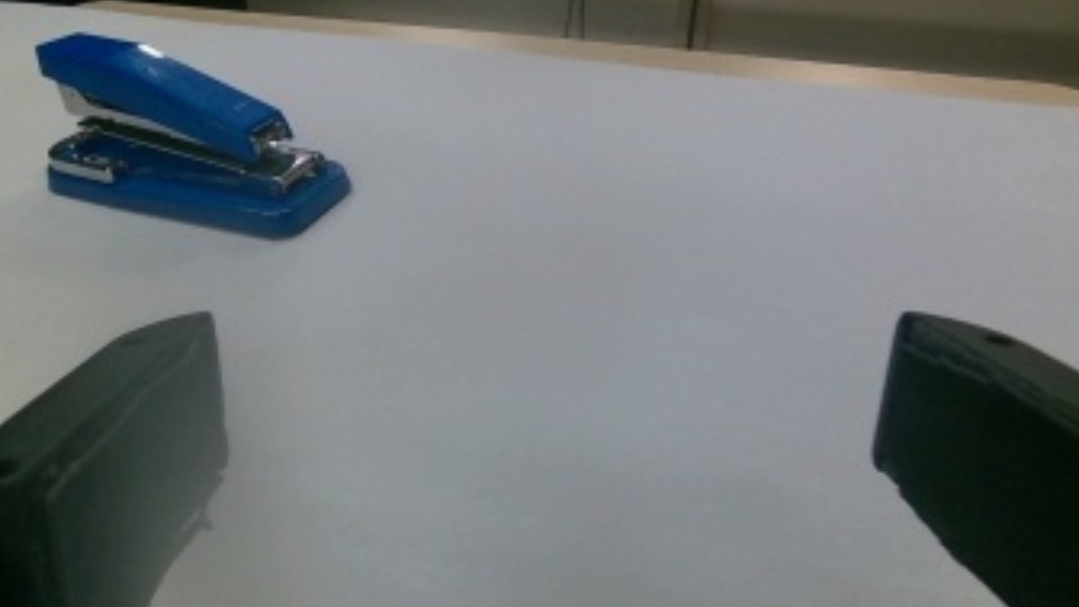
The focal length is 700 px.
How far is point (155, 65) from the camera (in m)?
0.27
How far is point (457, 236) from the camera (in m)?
0.26
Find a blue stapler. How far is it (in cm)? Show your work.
Position in the image: (181, 152)
Endpoints: (173, 218), (202, 73)
Span in the image = √((202 − 173)² + (218 − 73)²) = 148 px
Actual span ≈ 5.8 cm
Depth = focal length × actual span ÷ span in the image = 700 × 5.8 ÷ 148 = 27.4 cm
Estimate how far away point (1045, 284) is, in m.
0.22
